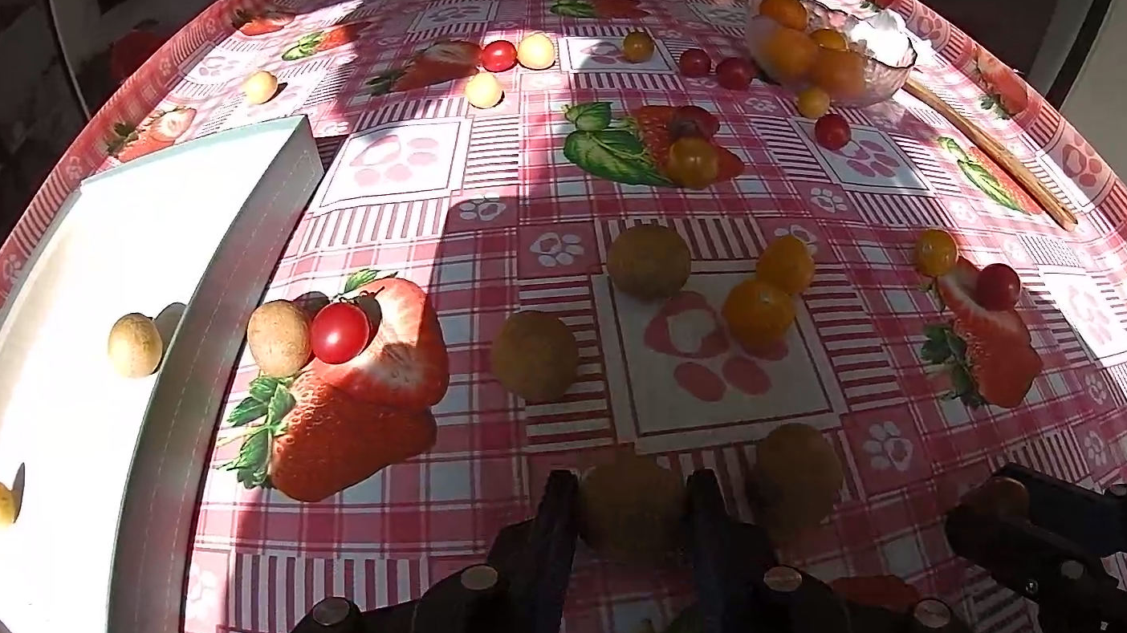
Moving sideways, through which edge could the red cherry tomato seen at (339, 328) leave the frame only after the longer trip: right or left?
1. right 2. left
1
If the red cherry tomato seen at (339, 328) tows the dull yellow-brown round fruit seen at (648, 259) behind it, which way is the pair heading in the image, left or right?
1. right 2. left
2
